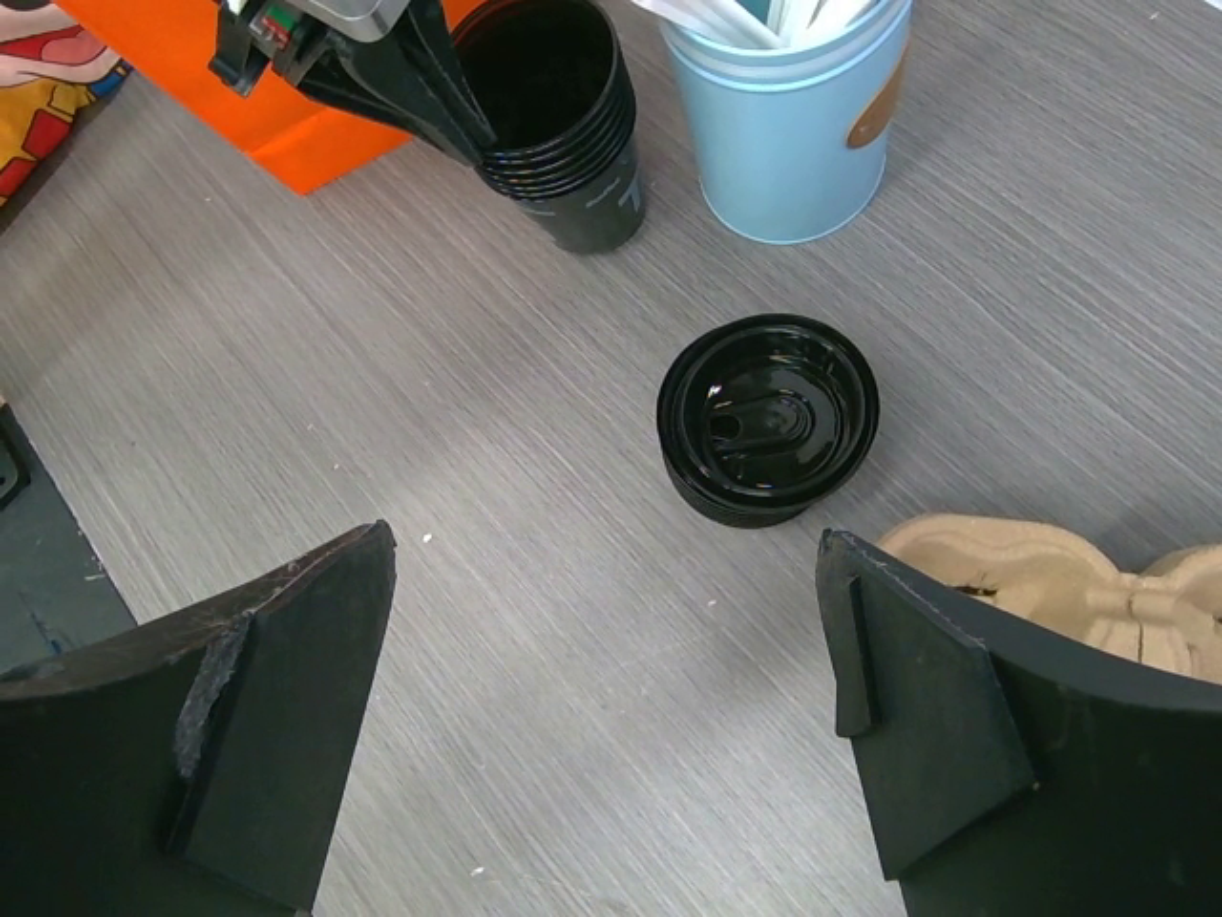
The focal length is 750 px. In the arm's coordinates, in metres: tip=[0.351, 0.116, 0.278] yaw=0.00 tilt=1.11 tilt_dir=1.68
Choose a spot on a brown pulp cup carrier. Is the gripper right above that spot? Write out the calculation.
Brown pulp cup carrier: at (1070, 574)
Spot straight below the gripper: (718, 600)
Error right in the picture ≈ 0.154 m
Error up in the picture ≈ 0.008 m
Picture right, in the arm's axes = (cos(yaw), sin(yaw)) = (cos(0.00), sin(0.00)) = (1.000, 0.000)
Picture up, in the arm's axes = (-sin(yaw), cos(yaw)) = (0.000, 1.000)
Move = error right * picture right + error up * picture up = 0.154 * (1.000, 0.000) + 0.008 * (0.000, 1.000) = (0.154, 0.008) m
Target = tip + move = (0.351, 0.116) + (0.154, 0.008) = (0.505, 0.124) m
Length of the move = sqrt(0.154^2 + 0.008^2) = 0.154 m
Lined up (within 0.02 m)? 0.154 >= 0.02, so no
